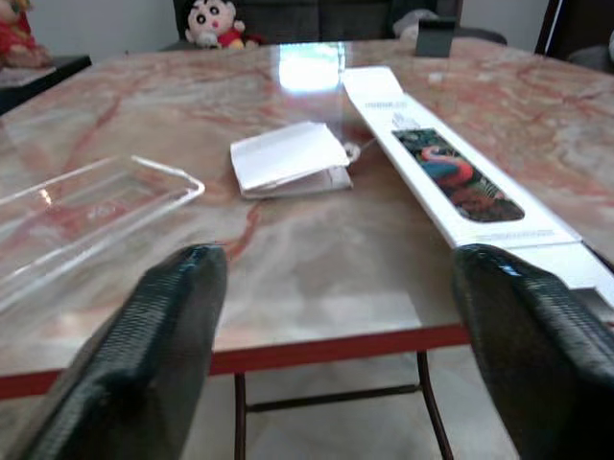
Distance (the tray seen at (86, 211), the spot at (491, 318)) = 0.294 meters.
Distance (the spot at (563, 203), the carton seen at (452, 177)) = 0.107 meters.
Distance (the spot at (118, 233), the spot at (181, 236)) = 0.045 meters.
